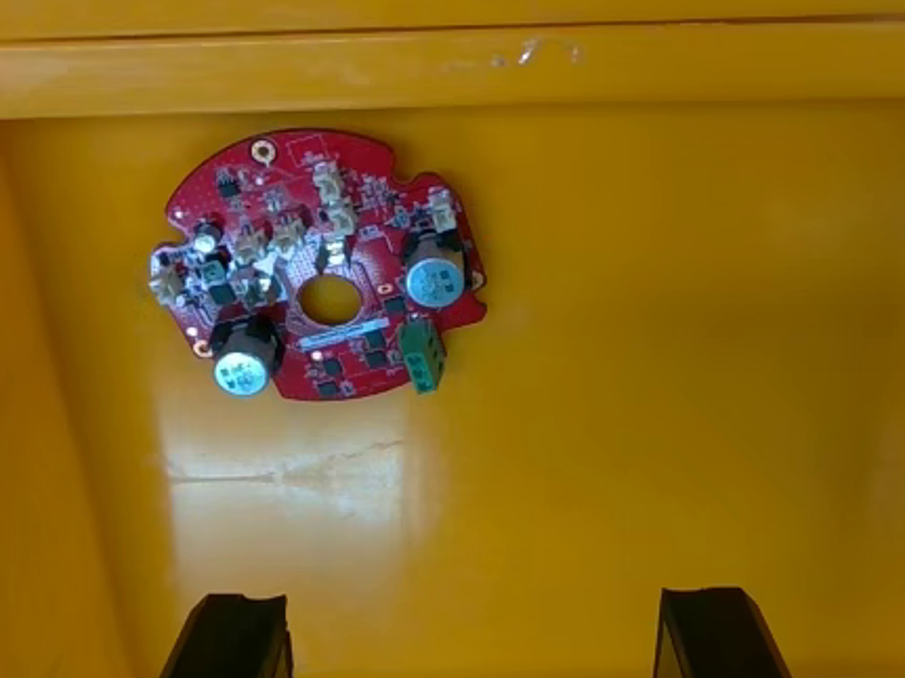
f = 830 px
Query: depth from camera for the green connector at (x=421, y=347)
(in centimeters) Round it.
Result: 24 cm
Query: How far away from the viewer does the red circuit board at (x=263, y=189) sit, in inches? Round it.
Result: 9 in
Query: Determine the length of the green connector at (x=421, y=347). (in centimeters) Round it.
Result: 2 cm
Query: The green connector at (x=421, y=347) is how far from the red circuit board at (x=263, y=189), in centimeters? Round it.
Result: 6 cm
